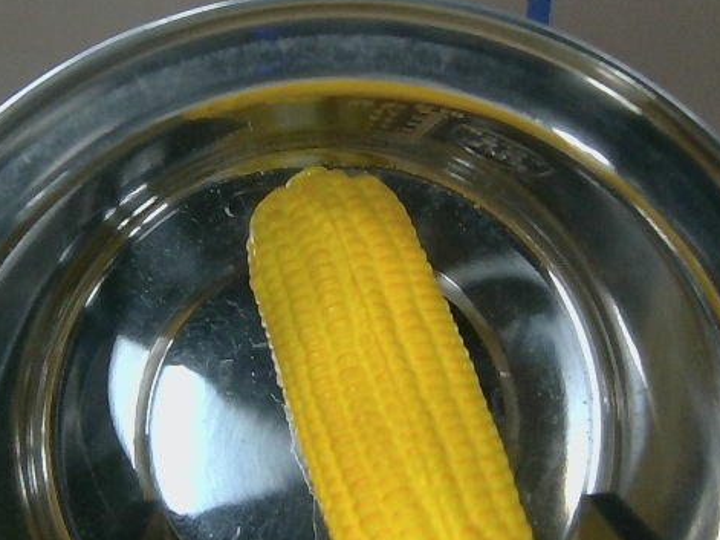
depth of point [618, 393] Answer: 23.4 centimeters, roughly.
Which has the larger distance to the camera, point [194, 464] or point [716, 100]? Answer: That would be point [716, 100].
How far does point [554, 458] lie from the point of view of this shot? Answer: About 25.2 centimeters.
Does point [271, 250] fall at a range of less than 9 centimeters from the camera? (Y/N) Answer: N
